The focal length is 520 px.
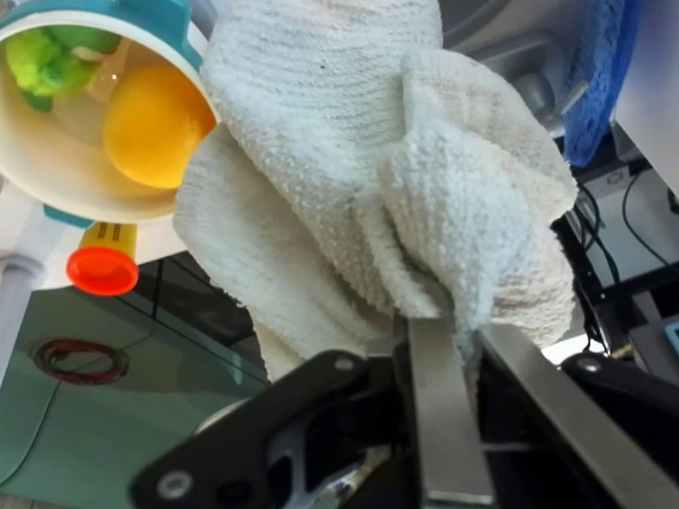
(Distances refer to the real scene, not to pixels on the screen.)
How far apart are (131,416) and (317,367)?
245.4 cm

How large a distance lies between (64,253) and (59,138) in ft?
0.583

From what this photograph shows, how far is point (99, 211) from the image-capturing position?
310 mm

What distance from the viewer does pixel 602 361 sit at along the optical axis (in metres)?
0.123

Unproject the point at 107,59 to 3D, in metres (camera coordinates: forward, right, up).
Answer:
(0.271, -0.121, 0.102)

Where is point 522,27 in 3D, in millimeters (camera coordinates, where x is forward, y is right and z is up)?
(336, 118, 146)

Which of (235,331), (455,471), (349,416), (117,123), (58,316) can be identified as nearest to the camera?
(455,471)

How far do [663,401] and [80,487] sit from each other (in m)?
2.416

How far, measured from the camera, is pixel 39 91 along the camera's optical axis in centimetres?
26.4

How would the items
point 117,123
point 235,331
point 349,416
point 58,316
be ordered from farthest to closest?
point 235,331, point 58,316, point 117,123, point 349,416

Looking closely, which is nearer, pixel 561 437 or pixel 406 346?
pixel 561 437

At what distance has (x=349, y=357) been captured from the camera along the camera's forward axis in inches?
4.79

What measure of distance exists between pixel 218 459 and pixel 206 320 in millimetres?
2610

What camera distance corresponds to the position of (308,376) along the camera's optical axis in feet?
0.370

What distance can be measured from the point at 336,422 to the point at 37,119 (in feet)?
0.891

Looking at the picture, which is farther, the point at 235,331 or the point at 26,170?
the point at 235,331

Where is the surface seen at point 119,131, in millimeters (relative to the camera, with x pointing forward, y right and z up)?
(275, -117, 65)

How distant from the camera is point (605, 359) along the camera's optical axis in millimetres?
124

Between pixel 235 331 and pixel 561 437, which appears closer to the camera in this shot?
pixel 561 437

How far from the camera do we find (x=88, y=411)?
2121 millimetres

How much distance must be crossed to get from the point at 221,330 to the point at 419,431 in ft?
8.857

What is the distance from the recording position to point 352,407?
0.116m

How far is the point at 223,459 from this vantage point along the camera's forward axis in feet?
0.284
